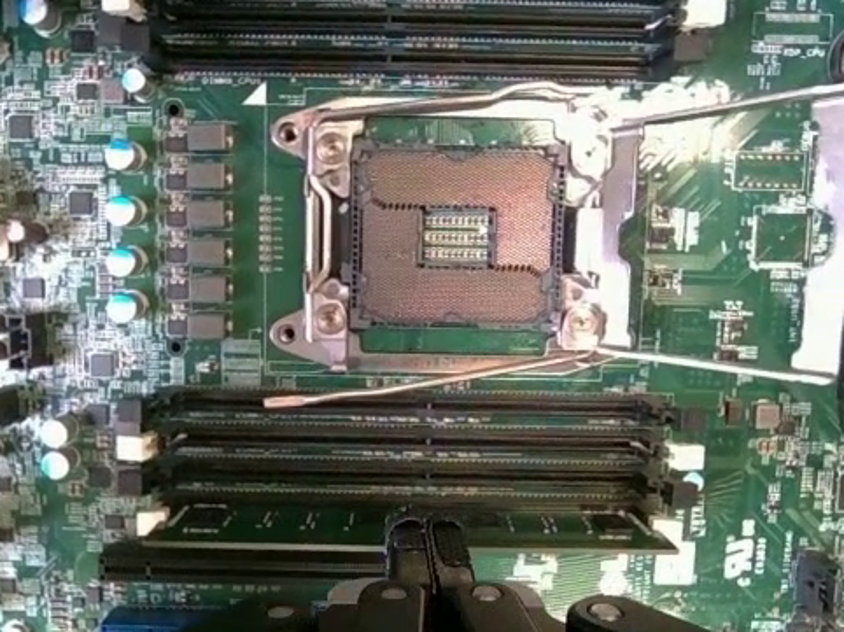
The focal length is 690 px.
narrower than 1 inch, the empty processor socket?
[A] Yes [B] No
B
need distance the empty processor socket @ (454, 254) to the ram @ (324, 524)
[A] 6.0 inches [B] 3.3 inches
B
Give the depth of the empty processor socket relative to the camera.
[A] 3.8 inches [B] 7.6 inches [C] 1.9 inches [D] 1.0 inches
B
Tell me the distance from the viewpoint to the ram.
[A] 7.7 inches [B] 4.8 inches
A
